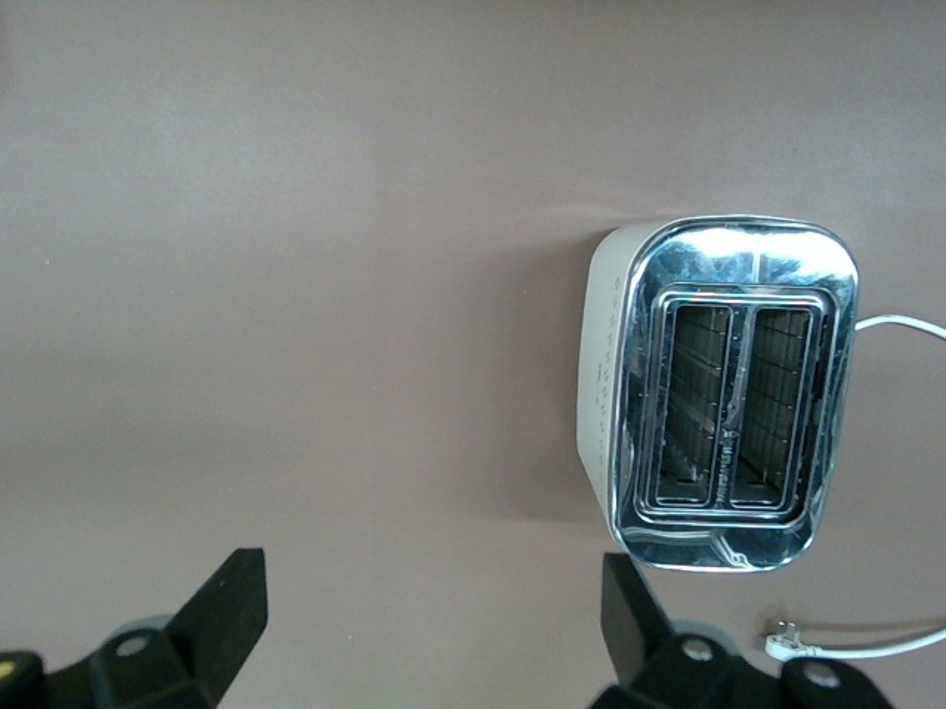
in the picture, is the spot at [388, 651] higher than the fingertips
No.

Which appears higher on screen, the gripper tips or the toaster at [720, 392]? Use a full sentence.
The toaster at [720, 392] is higher in the image.

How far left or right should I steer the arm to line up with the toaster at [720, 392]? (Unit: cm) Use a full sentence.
Measured sideways from the fingers, the position of the toaster at [720, 392] is 17.8 cm to the right.

